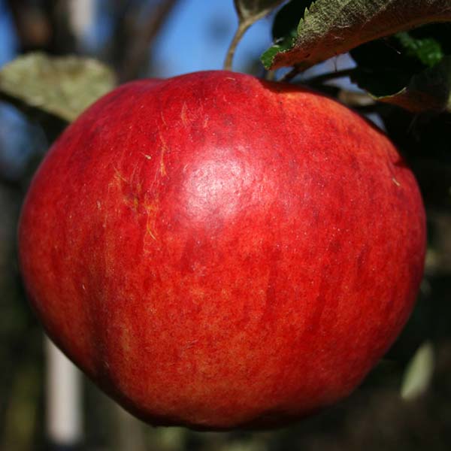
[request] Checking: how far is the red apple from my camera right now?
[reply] 17.8cm
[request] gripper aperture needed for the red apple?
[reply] 7.9cm
